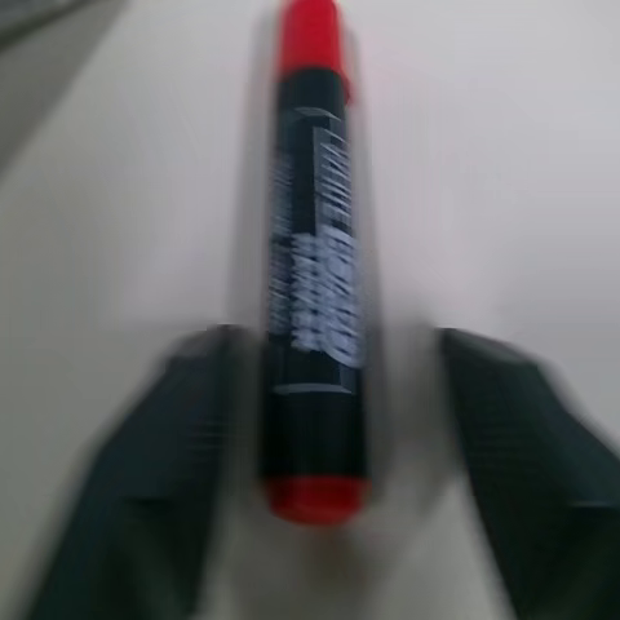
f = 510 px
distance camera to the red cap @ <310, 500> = 80 millimeters
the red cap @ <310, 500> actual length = 15 millimeters
